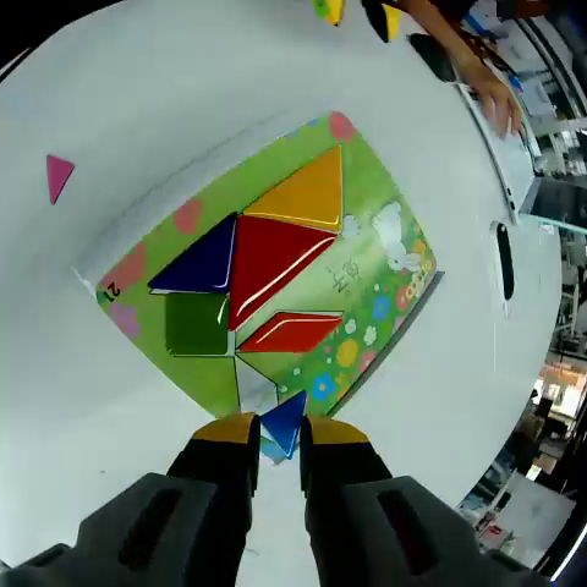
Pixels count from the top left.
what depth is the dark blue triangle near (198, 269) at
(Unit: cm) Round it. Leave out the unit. 13
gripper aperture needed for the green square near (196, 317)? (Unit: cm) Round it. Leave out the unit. 3
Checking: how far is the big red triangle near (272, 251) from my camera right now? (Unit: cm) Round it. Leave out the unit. 14
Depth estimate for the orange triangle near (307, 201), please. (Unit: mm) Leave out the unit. 149
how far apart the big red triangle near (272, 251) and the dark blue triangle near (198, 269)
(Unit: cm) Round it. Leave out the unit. 4
